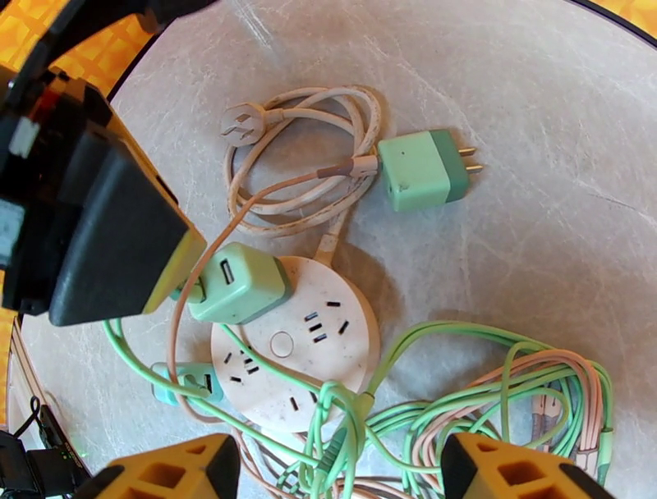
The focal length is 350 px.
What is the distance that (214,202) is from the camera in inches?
10.28

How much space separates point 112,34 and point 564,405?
695 millimetres

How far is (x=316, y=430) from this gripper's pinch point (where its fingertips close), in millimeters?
77

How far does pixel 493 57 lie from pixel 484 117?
6.8 centimetres

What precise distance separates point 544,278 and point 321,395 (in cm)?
14.2

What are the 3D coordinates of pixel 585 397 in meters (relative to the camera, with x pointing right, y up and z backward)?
(0.136, -0.071, -0.142)

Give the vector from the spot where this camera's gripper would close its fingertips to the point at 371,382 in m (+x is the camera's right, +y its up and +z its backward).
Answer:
(0.014, -0.006, -0.074)

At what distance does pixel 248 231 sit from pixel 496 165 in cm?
17.5

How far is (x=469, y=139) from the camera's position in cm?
20.8

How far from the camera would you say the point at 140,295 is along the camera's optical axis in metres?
0.101

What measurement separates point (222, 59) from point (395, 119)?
0.729ft

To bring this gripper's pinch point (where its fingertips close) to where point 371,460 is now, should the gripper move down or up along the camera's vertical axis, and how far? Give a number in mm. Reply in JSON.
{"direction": "down", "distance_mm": 67}

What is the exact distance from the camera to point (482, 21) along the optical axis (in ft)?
0.732

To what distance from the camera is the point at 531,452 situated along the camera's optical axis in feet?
0.227

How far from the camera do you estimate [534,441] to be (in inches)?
5.90

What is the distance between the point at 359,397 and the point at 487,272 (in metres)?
0.105

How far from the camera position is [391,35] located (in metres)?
0.246

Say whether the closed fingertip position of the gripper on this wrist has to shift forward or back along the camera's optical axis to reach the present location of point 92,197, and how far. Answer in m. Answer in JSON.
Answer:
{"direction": "back", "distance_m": 0.019}

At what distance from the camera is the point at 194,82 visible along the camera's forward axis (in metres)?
0.315

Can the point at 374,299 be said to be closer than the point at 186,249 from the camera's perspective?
No

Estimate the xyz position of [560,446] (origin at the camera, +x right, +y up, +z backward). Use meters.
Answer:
(0.128, -0.102, -0.145)

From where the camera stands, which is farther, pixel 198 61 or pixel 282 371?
pixel 198 61

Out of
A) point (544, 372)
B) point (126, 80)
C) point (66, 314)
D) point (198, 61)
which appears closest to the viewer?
point (66, 314)

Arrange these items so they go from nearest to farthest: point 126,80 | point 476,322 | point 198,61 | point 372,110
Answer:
point 476,322 → point 372,110 → point 198,61 → point 126,80

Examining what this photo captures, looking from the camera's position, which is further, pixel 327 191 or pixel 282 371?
pixel 327 191

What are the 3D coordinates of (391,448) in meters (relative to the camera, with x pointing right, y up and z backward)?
(0.032, -0.107, -0.184)

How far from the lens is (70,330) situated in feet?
0.994
